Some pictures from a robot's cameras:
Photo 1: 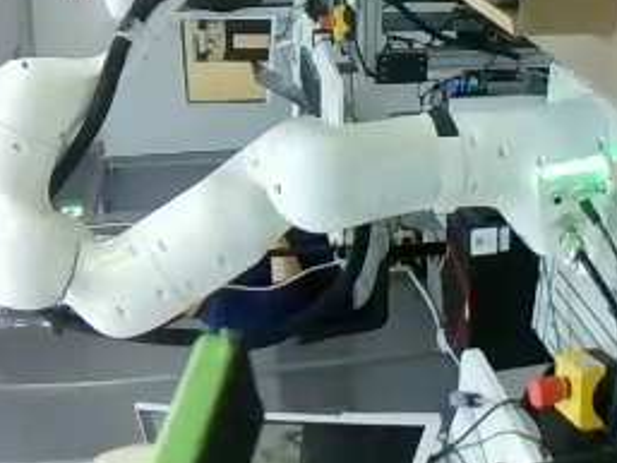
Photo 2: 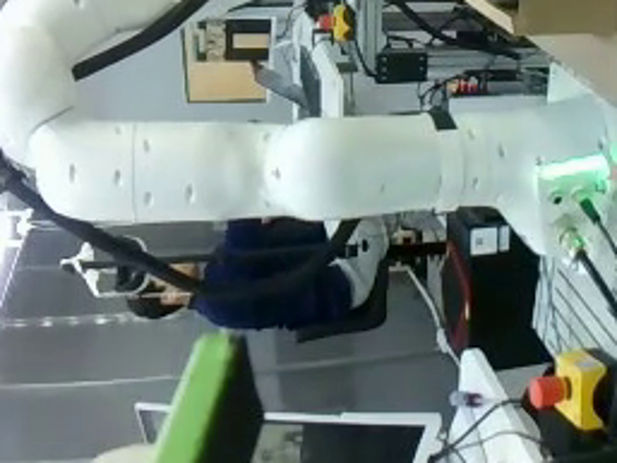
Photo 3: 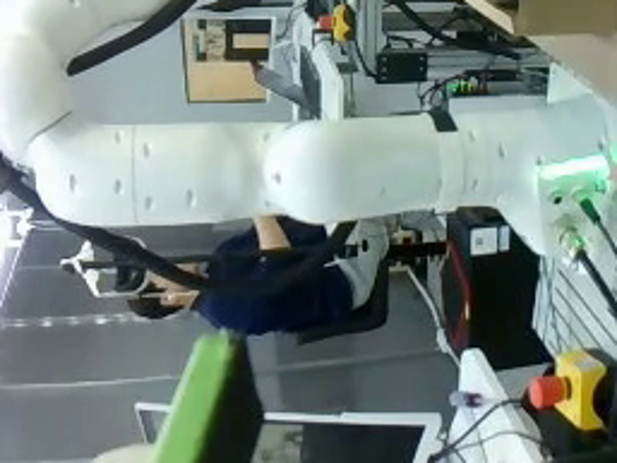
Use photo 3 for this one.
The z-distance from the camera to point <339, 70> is 269.4 centimeters.
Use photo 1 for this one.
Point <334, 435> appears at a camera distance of 102.6 centimeters.
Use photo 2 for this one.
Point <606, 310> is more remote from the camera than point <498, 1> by 28.7 centimeters.
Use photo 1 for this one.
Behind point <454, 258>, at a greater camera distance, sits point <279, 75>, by 89.2 centimeters.
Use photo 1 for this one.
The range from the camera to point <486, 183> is 93.6 centimeters.
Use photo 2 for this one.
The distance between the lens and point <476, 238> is 241.4 centimeters.
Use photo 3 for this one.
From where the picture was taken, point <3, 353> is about 428.9 centimeters away.
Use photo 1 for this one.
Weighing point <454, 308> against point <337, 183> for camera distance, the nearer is point <337, 183>.
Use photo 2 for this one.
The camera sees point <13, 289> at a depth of 470.6 centimeters.
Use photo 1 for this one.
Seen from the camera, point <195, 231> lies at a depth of 96.1 centimeters.
